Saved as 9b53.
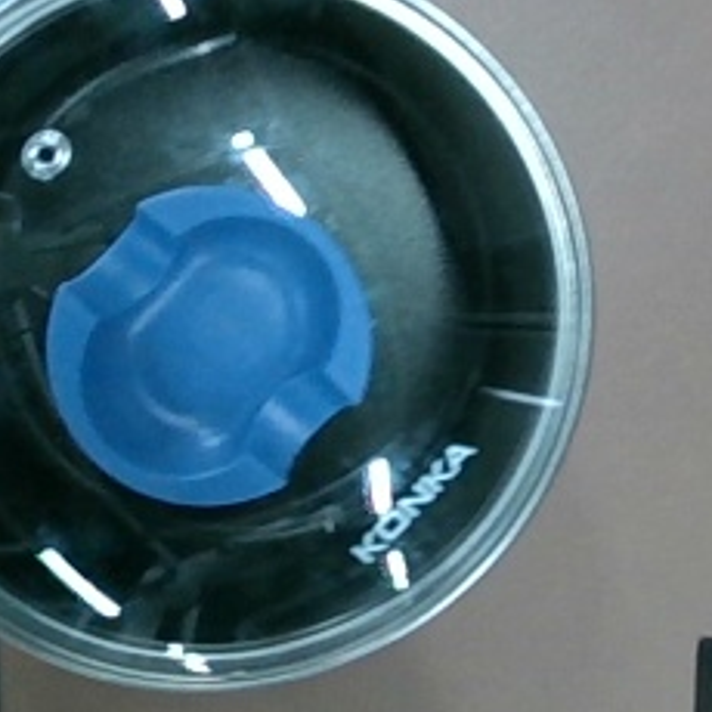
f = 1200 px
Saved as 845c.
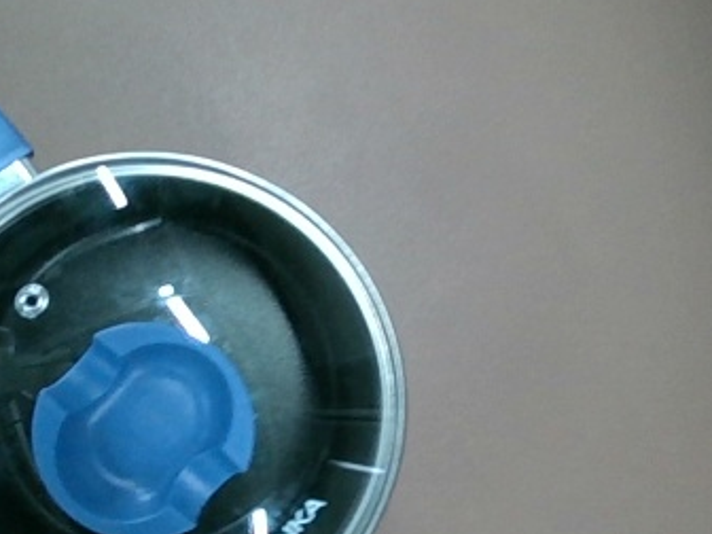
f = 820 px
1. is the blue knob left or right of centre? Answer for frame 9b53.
Left.
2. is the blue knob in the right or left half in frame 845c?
Left.
